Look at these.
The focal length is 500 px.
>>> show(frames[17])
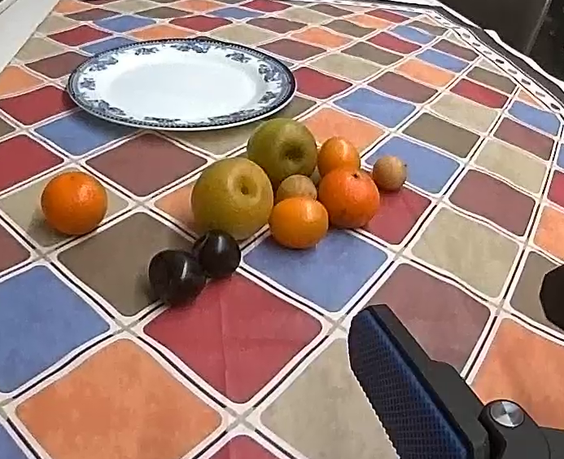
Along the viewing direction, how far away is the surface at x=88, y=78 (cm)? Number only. 43.9
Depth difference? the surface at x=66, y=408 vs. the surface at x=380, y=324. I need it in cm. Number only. 8.8
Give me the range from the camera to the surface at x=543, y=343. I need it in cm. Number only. 26.7
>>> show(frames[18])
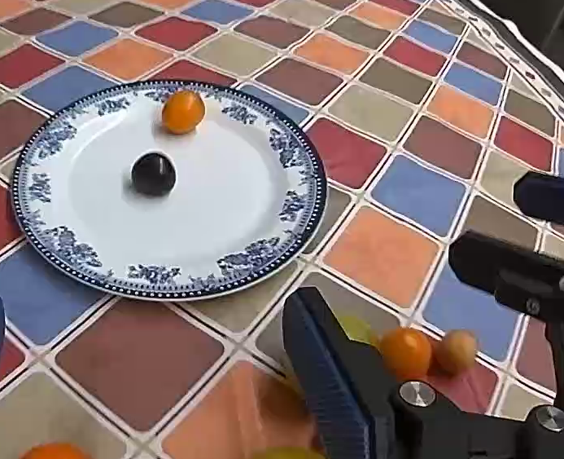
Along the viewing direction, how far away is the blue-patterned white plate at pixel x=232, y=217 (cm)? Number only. 32.9
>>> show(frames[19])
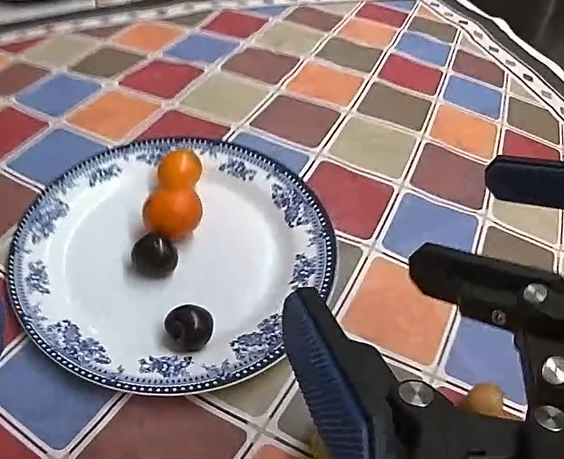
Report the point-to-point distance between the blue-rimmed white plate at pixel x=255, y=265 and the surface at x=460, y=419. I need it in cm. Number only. 25.2
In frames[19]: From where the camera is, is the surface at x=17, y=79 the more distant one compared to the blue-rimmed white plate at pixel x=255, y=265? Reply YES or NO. YES.
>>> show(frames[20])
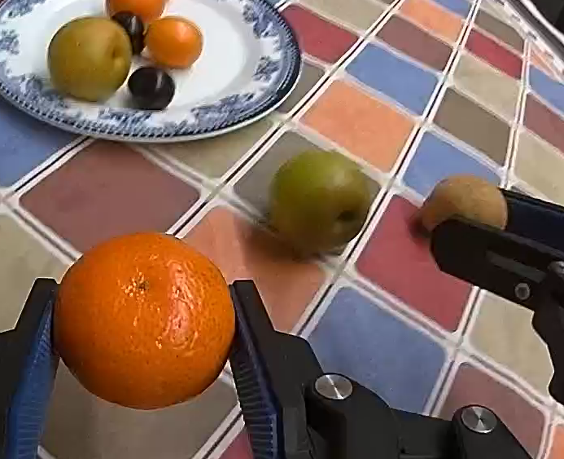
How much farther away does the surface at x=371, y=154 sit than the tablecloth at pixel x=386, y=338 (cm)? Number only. 7.4
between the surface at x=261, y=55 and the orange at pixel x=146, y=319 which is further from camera surface at x=261, y=55
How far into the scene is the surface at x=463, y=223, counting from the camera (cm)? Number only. 15.1
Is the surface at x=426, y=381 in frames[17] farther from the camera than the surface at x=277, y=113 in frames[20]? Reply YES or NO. NO.
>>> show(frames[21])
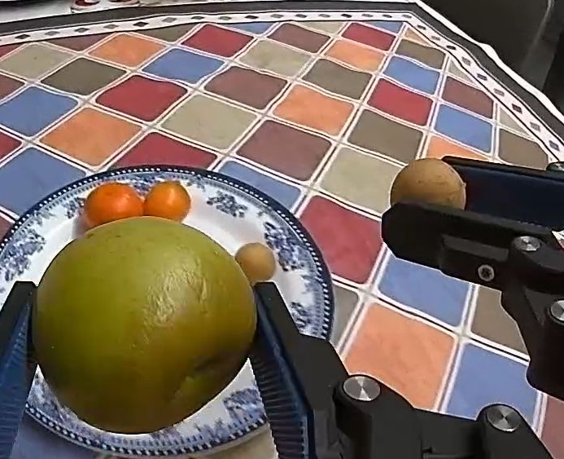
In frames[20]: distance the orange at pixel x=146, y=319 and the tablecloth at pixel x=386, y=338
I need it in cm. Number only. 16.7
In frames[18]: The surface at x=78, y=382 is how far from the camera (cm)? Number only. 23.7
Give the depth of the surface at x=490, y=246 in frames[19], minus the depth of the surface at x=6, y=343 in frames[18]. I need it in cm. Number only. 12.6
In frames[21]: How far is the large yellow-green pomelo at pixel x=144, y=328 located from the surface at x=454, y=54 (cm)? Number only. 67.0
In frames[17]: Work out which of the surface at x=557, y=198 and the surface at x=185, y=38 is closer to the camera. surface at x=557, y=198
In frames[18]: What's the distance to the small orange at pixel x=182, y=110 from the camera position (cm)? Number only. 36.7
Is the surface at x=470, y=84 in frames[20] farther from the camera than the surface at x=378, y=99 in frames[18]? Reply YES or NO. NO.
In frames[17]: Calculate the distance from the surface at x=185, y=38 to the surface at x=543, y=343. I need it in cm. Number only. 52.3
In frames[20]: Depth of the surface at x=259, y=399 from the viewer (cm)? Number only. 8.7
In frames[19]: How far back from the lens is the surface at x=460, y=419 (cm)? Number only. 8.4
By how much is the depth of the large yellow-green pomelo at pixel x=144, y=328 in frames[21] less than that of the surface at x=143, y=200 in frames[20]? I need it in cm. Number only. 15.3
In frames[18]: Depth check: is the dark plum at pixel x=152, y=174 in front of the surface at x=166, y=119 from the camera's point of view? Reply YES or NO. YES.
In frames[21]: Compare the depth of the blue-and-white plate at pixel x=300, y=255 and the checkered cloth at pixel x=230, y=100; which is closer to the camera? blue-and-white plate
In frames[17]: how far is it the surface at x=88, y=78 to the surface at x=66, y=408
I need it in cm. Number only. 34.4
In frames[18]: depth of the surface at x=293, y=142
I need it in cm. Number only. 37.7
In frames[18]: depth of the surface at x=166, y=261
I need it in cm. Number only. 29.3
